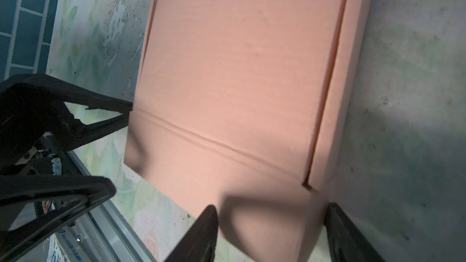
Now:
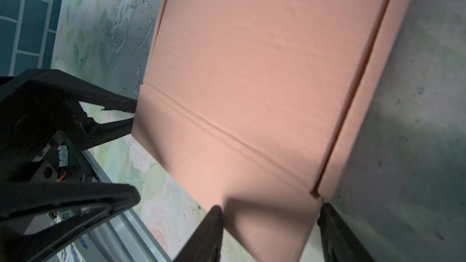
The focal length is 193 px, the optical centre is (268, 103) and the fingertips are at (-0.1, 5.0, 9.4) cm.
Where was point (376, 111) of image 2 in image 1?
[347, 120]
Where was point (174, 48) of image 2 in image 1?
[160, 71]
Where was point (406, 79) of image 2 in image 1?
[372, 90]
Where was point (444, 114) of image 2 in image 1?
[406, 123]
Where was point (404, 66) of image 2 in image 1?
[370, 78]
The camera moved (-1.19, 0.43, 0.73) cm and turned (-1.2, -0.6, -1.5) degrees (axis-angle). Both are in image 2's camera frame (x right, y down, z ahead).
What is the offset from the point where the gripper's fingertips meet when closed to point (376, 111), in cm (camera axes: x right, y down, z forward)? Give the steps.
Same point in image 1: (347, 120)
Lens distortion: small
Without the rotation = (347, 120) rotated by (1.2, 0.6, 1.5) degrees = (349, 118)
Parallax in x = 349 - 376 = -27 px
Pixels from centre = 349 - 268 = 81 px
Depth = (focal length * move right - pixels from centre * move ahead) / parallax = (193 * (-1.19) - 81 * 0.73) / (-27) = (-229.67 - 59.13) / (-27) = -288.8 / (-27) = 10.7 cm
Right of the camera = (x - centre x) * depth / focal length = (376 - 268) * 10.7 / 193 = 6.0 cm
Down from the camera = (y - centre y) * depth / focal length = (111 - 103) * 10.7 / 193 = 0.4 cm
From the fingertips = (right, down, depth) - fingertips = (6.0, 0.4, 10.7) - (-0.1, 5.0, 9.4) = (6.1, -4.6, 1.3) cm
Is that point where the fingertips would close? no
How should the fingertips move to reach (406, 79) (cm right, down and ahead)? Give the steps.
Same point in image 1: (372, 90)
Lens distortion: small
Without the rotation = (372, 90) rotated by (1.2, 0.6, 1.5) degrees = (375, 89)
Parallax in x = 375 - 406 = -31 px
Pixels from centre = 375 - 268 = 107 px
Depth = (focal length * move right - pixels from centre * move ahead) / parallax = (193 * (-1.19) - 107 * 0.73) / (-31) = (-229.67 - 78.11) / (-31) = -307.78 / (-31) = 9.9 cm
Right of the camera = (x - centre x) * depth / focal length = (406 - 268) * 9.9 / 193 = 7.1 cm
Down from the camera = (y - centre y) * depth / focal length = (79 - 103) * 9.9 / 193 = -1.2 cm
From the fingertips = (right, down, depth) - fingertips = (7.1, -1.2, 9.9) - (-0.1, 5.0, 9.4) = (7.2, -6.2, 0.5) cm
Is that point where the fingertips would close? no
